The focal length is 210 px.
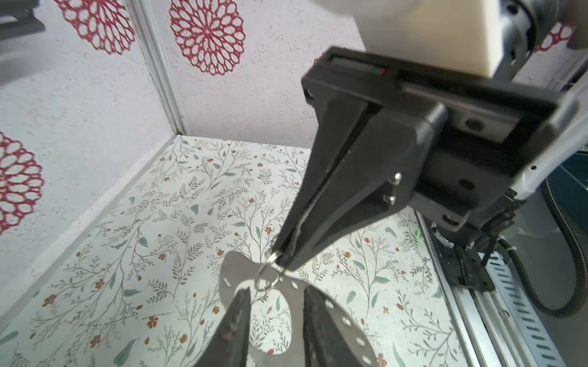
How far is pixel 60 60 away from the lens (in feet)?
1.34

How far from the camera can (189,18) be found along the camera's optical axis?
21.42 inches

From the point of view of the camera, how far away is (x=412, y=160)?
0.08 metres

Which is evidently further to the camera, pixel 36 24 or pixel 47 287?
pixel 47 287

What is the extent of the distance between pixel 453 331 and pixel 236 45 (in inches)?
28.71

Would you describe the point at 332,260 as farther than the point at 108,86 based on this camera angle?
No

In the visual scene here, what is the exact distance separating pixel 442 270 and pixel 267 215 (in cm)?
35.3

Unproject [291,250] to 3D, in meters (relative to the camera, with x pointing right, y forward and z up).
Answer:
(0.007, 0.096, -0.030)

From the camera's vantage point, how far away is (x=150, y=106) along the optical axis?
64.1 cm

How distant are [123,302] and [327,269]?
36.1cm

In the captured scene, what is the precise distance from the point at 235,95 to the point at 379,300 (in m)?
0.62

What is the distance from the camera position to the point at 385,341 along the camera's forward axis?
311mm

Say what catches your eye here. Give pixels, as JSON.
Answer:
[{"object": "small split ring", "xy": [267, 279]}]

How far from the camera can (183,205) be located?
0.50 meters

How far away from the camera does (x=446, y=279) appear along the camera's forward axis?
0.37 metres

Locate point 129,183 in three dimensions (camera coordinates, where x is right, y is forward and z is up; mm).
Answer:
(-393, 554, -4)

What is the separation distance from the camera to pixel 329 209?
0.09m

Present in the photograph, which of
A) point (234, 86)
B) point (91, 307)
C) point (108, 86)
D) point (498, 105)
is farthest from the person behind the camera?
point (234, 86)
